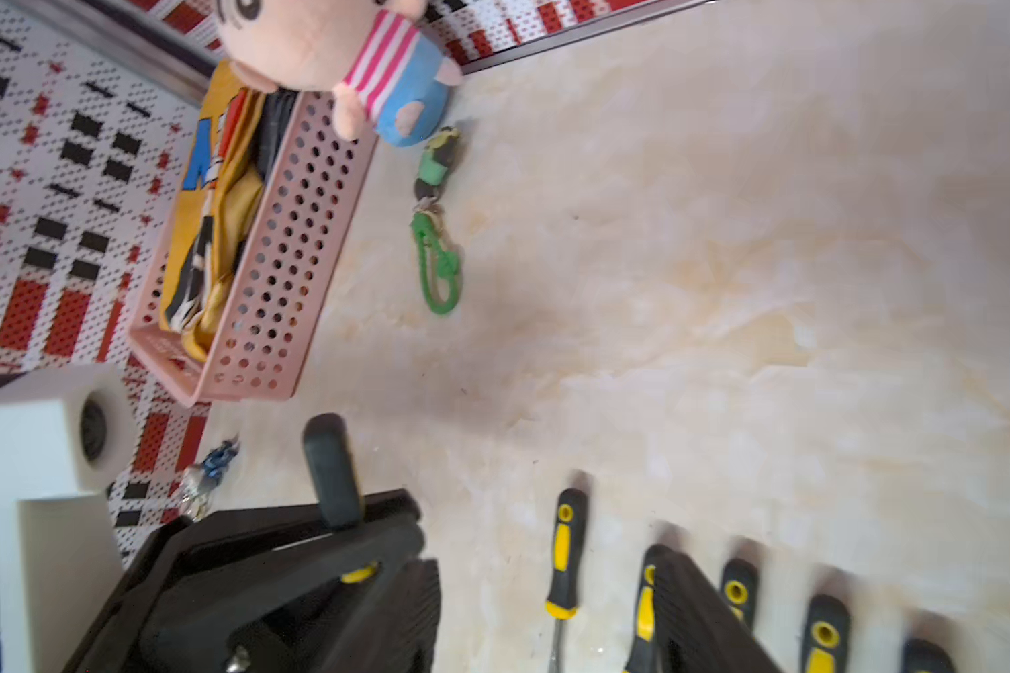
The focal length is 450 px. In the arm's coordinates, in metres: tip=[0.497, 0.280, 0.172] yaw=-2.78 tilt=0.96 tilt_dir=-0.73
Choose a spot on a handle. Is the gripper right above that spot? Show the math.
Handle: at (573, 502)
Spot straight below the gripper: (716, 550)
Error right in the picture ≈ -0.069 m
Error up in the picture ≈ 0.021 m
Picture right, in the arm's axes = (cos(yaw), sin(yaw)) = (cos(-2.78), sin(-2.78)) = (-0.935, -0.354)
Picture up, in the arm's axes = (-sin(yaw), cos(yaw)) = (0.354, -0.935)
Move = error right × picture right + error up × picture up = -0.069 × (-0.935, -0.354) + 0.021 × (0.354, -0.935) = (0.072, 0.005) m
Target = tip + move = (0.497, 0.280) + (0.072, 0.005) = (0.569, 0.285) m
Distance to move = √(0.072² + 0.005²) = 0.072 m
Lined up (within 0.02 m)? 0.072 ≥ 0.02, so no
